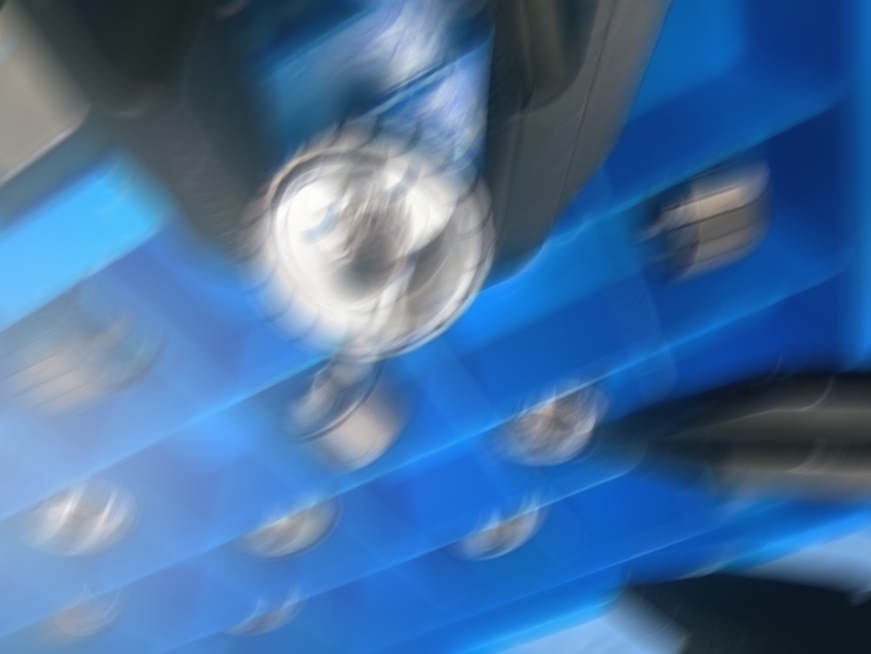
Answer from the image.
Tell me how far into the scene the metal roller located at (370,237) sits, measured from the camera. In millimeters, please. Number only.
78
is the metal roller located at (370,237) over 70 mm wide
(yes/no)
No
